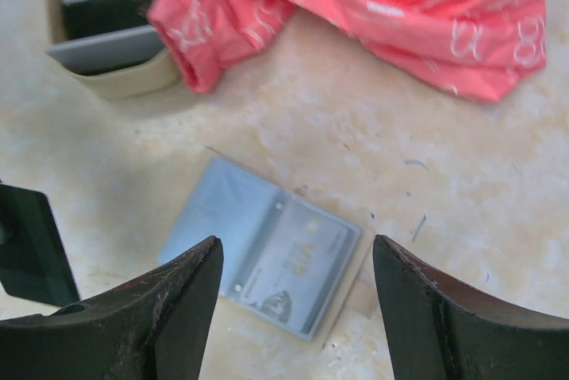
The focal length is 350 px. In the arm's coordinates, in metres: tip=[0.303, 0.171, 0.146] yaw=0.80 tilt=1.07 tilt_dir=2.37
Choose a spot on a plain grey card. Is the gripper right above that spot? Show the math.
Plain grey card: pixel (107, 50)
Where the gripper would land: (297, 252)
Error right in the image ~ -0.145 m
Error up in the image ~ 0.148 m
Image right, in the arm's axes = (cos(yaw), sin(yaw)) = (cos(0.80), sin(0.80)) = (0.697, 0.717)
Image up, in the arm's axes = (-sin(yaw), cos(yaw)) = (-0.717, 0.697)
Move = error right * image right + error up * image up = -0.145 * (0.697, 0.717) + 0.148 * (-0.717, 0.697) = (-0.207, -0.001) m
New position = tip + move = (0.303, 0.171) + (-0.207, -0.001) = (0.096, 0.170) m
Distance to move = sqrt((-0.207)**2 + (-0.001)**2) = 0.207 m
Lined up (within 0.02 m)? 0.207 >= 0.02, so no
